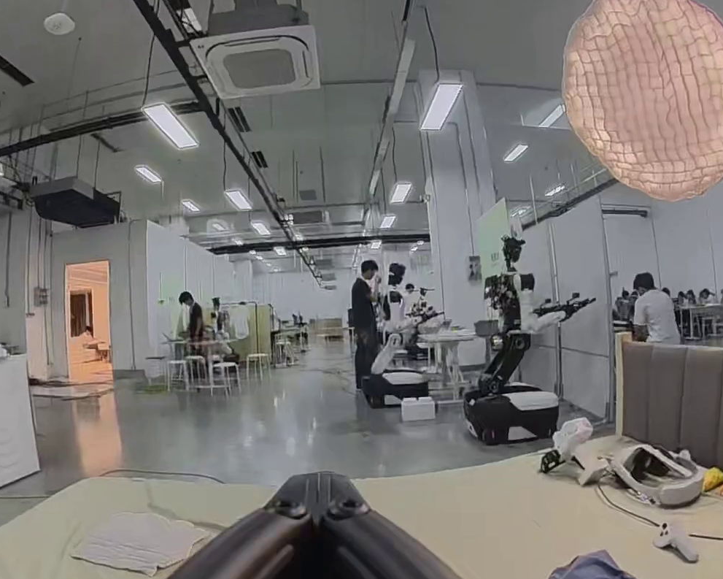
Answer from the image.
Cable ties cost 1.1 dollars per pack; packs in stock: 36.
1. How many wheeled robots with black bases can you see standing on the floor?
Two.
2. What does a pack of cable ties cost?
1.1 dollars.
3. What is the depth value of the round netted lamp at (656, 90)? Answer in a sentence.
The image puts the round netted lamp at (656, 90) at a depth of 1.16 meters.
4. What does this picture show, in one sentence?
It shows a large indoor workspace with people, wheeled robots and tables, seen from above a pale yellow covered surface.
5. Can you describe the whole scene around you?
I'm looking out over a pale yellow covered surface with a white cloth, a headset and a game-style controller on it, and my dark gripper is at the bottom edge. Beyond it is a large, bright hall with a shiny grey floor, where people and wheeled robots stand near tables and stools. Rectangular lights hang from the high ceiling, and a pinkish, netted round shape fills the upper right corner.
